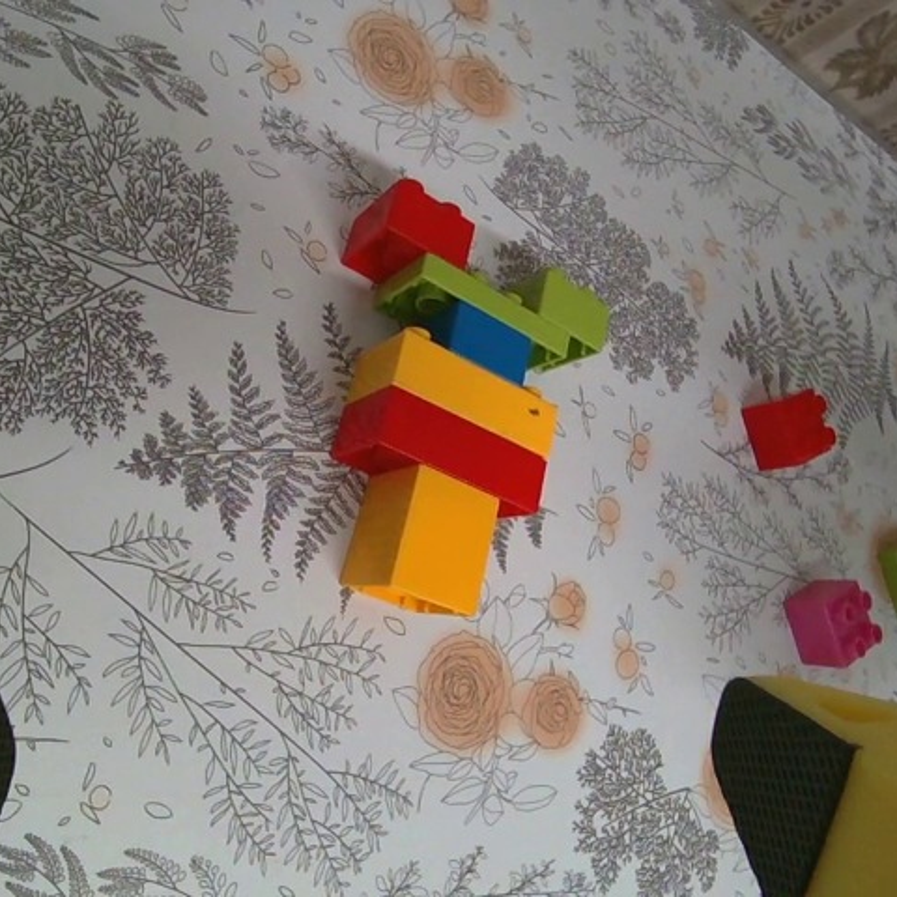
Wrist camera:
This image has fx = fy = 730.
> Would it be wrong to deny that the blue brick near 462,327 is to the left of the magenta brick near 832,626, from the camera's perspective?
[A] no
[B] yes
[B]
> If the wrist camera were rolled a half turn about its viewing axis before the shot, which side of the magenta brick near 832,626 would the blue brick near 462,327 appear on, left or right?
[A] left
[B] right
[B]
